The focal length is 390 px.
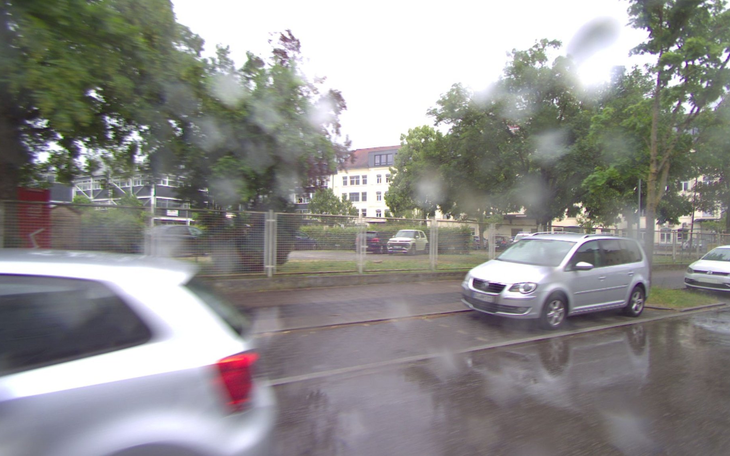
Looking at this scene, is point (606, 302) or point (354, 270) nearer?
point (606, 302)

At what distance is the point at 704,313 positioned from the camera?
445 inches

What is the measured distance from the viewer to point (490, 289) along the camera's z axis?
22.6 ft

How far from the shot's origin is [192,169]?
10603 millimetres

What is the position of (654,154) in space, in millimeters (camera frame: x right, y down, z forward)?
(9441, -2299, 12707)

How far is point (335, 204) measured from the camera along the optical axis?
223 feet

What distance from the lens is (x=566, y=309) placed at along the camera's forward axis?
6.96 meters

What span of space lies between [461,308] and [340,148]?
632cm

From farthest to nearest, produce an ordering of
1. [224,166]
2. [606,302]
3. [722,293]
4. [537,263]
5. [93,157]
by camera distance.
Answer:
[93,157], [722,293], [224,166], [606,302], [537,263]

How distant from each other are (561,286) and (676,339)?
25.9 feet

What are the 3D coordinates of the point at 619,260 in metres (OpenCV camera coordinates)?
(5.12, 0.62, 7.83)

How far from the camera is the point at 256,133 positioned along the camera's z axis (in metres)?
9.28

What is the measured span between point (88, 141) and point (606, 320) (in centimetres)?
1550

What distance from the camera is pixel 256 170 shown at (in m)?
9.62

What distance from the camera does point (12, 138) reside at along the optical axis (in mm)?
9852

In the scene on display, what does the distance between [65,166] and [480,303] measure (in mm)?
15245

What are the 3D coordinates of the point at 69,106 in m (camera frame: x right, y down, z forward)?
(-4.90, -1.94, 6.67)

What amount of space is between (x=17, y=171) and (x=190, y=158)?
499 centimetres

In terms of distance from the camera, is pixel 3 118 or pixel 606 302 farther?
pixel 3 118

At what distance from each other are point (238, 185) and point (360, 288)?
3.88m

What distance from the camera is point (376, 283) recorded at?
34.9ft

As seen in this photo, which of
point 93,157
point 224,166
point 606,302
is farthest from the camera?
point 93,157

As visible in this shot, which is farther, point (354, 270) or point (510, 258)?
point (354, 270)
